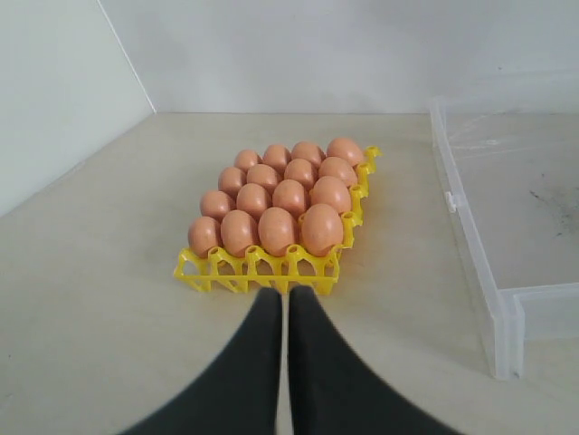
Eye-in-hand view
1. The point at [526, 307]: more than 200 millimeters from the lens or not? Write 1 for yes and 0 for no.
1
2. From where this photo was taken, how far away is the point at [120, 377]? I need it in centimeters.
The distance between the lens and the point at [120, 377] is 44.5 centimeters.
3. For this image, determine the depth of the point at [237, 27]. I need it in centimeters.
Measured from the camera, the point at [237, 27] is 79.3 centimeters away.
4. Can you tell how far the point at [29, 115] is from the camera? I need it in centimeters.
The point at [29, 115] lies at roughly 87.7 centimeters from the camera.
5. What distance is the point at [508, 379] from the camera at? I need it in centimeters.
The depth of the point at [508, 379] is 33.1 centimeters.
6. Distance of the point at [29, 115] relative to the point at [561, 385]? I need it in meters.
Between the point at [561, 385] and the point at [29, 115], the distance is 0.941 meters.
